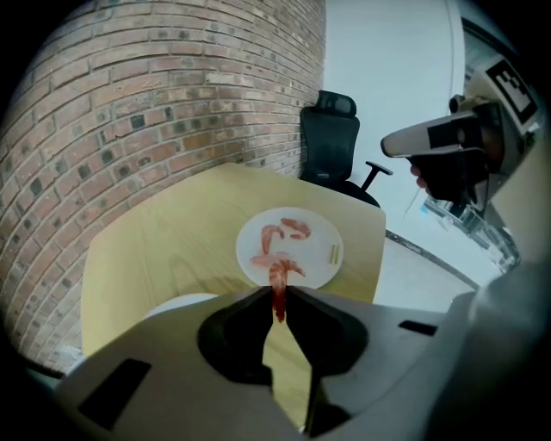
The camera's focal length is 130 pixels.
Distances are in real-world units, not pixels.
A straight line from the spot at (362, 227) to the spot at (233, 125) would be 616 mm long.
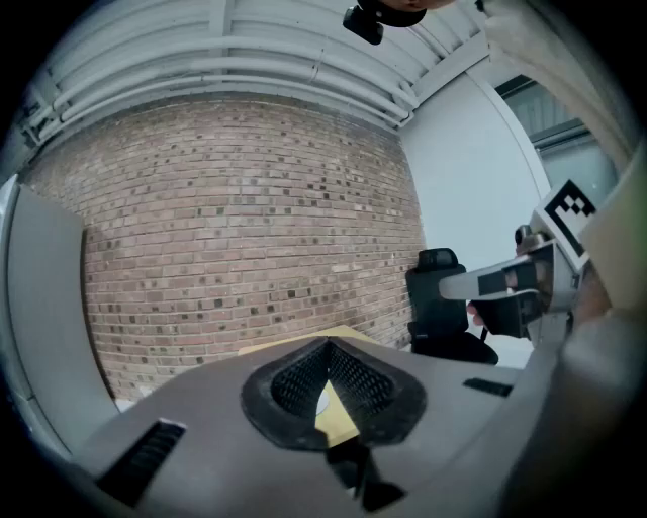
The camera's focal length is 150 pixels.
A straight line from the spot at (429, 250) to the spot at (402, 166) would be 949 mm long.
